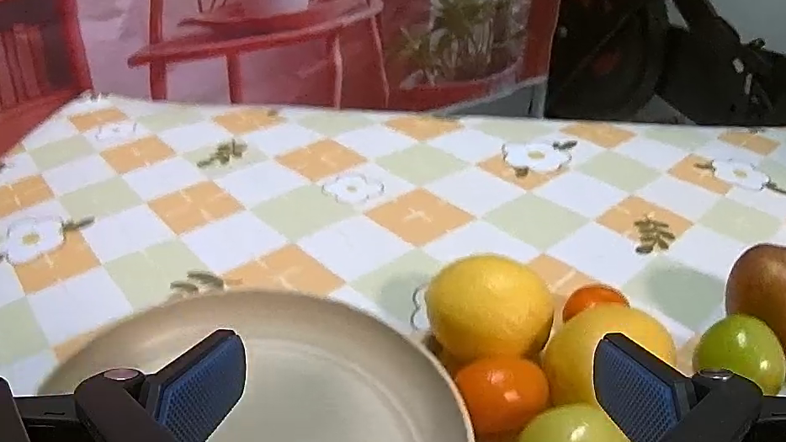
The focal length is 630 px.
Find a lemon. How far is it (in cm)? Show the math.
Pixel: (487, 305)
Endpoints: (426, 312), (551, 301)
Size in the image = √((551 − 426)² + (312 − 301)²) = 125 px
Actual size ≈ 6.0 cm
Distance from the camera = focal length × actual size / size in the image = 630 × 6.0 / 125 = 30.2 cm
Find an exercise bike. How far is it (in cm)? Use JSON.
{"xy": [618, 54], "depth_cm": 143.2}
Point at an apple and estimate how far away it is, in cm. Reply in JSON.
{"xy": [782, 285], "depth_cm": 28.3}
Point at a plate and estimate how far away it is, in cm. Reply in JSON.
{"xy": [347, 418], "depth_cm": 27.4}
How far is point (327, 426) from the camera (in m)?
0.27
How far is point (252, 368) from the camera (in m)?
0.30
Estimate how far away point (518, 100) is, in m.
1.46
